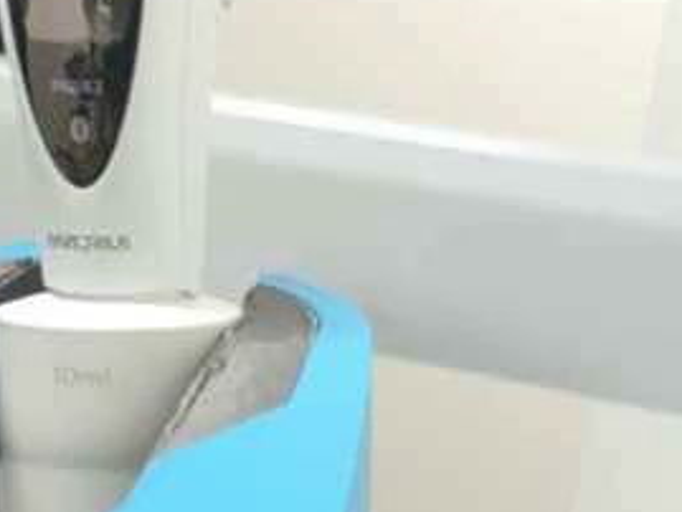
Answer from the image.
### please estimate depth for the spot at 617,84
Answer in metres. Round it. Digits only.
0.87

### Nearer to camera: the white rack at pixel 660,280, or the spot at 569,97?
white rack at pixel 660,280

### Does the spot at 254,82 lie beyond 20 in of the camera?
yes

